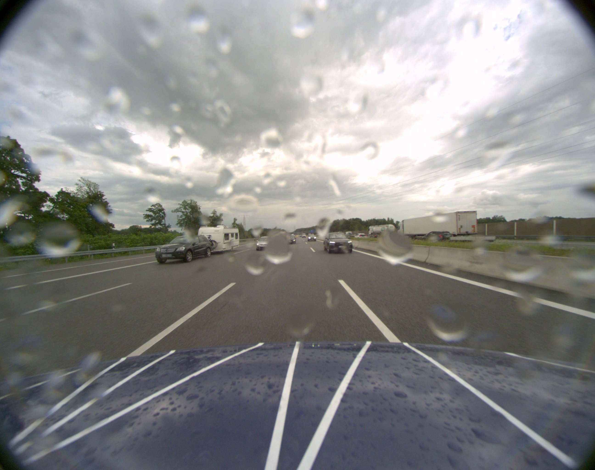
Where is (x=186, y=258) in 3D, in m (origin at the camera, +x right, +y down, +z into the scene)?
(-7.00, 1.28, 13.02)

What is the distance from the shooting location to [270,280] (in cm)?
777

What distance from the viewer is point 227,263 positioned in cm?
1291

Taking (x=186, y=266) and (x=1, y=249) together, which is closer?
(x=186, y=266)

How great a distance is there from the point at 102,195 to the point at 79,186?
1626 centimetres

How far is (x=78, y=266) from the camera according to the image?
45.8 ft

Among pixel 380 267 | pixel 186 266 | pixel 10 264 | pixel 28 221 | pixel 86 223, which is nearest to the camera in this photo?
pixel 380 267

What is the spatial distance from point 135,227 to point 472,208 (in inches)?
2438

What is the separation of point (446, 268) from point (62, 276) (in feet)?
57.5

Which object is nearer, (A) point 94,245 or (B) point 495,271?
(B) point 495,271

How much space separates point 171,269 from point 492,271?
14011 mm

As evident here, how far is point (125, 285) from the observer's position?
7.78 metres

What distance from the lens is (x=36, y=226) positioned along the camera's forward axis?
2074 cm

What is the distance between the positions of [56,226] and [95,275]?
644 inches

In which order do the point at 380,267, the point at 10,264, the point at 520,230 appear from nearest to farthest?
the point at 380,267 < the point at 10,264 < the point at 520,230

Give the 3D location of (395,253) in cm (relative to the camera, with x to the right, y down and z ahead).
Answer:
(628, 102, 1355)

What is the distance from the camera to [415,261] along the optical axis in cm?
1107

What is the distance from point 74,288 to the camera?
7.40 meters

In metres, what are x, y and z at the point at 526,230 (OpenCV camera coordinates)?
(36.28, -1.00, 33.27)

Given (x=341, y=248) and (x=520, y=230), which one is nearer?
(x=341, y=248)

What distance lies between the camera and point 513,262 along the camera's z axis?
6.12 metres

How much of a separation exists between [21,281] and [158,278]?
624cm

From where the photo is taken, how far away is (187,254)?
13.2 metres
